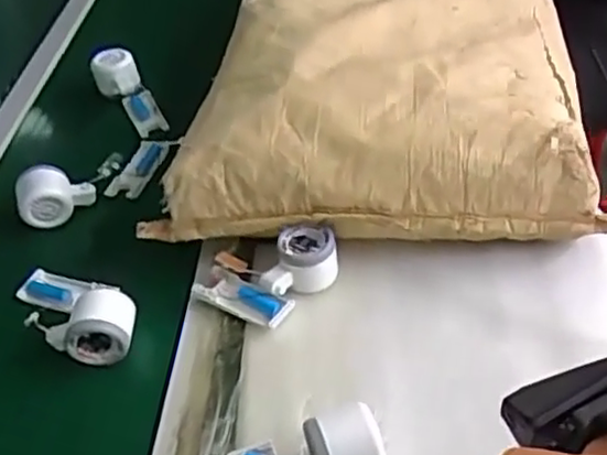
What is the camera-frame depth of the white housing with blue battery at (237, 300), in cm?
74.7
